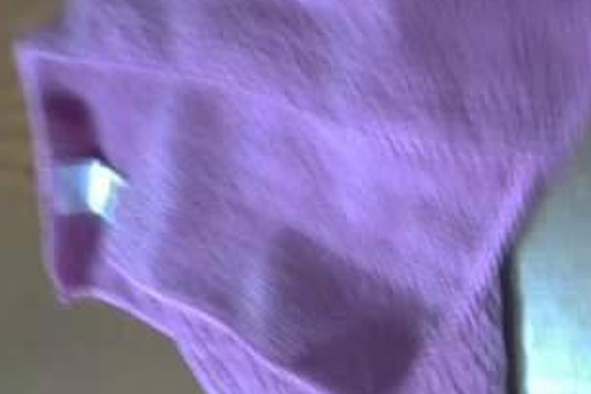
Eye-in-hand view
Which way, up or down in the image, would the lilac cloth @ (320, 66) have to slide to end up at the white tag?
down
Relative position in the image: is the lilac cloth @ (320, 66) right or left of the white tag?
right
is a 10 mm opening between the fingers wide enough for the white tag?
no
